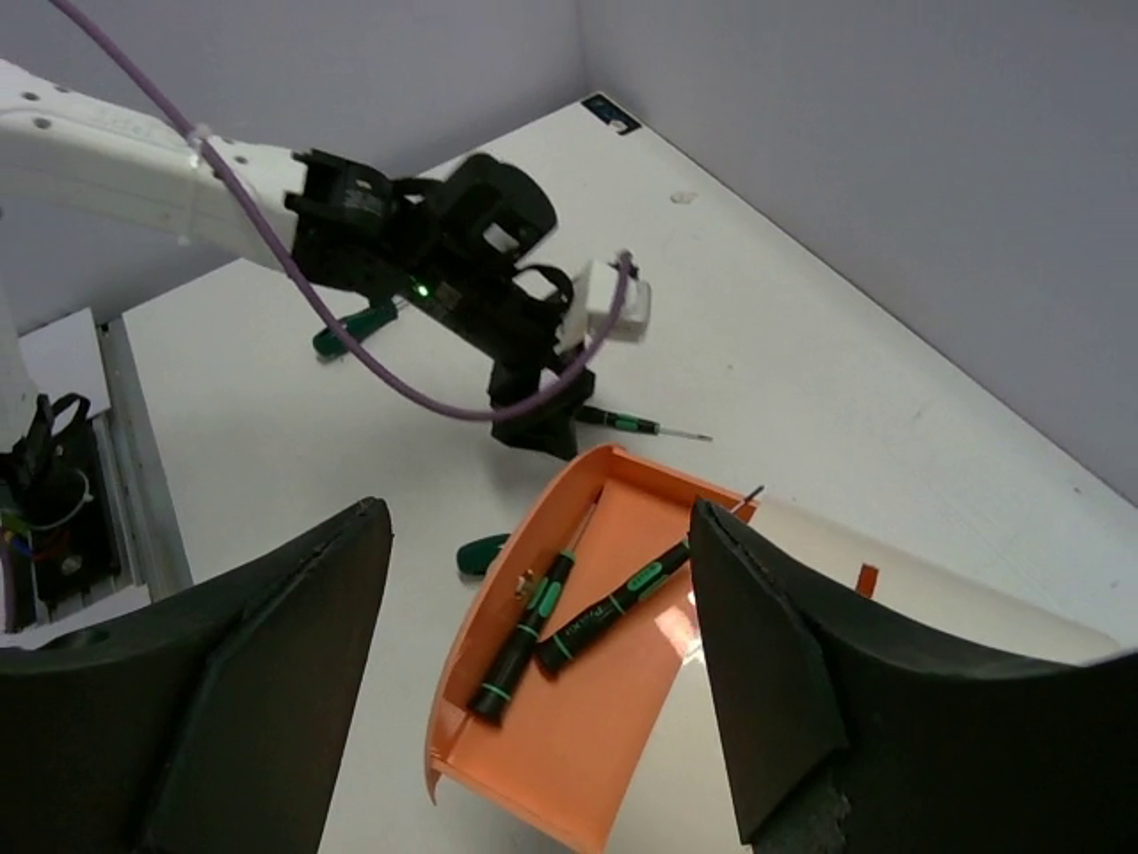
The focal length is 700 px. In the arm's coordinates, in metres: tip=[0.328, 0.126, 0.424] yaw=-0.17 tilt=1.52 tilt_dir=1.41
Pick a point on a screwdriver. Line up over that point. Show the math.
Screwdriver: at (601, 614)
Going straight down, the gripper lands at: (607, 752)
Error right in the image ≈ -0.001 m
Error up in the image ≈ 0.064 m
Image right, in the arm's axes = (cos(yaw), sin(yaw)) = (cos(-0.17), sin(-0.17)) = (0.986, -0.169)
Image up, in the arm's axes = (-sin(yaw), cos(yaw)) = (0.169, 0.986)
Move = error right × image right + error up × image up = -0.001 × (0.986, -0.169) + 0.064 × (0.169, 0.986) = (0.010, 0.063) m
New position = tip + move = (0.328, 0.126) + (0.010, 0.063) = (0.338, 0.189) m
Length of the move = √(0.010² + 0.063²) = 0.064 m
Lined up already (within 0.02 m)? 0.064 ≥ 0.02, so no
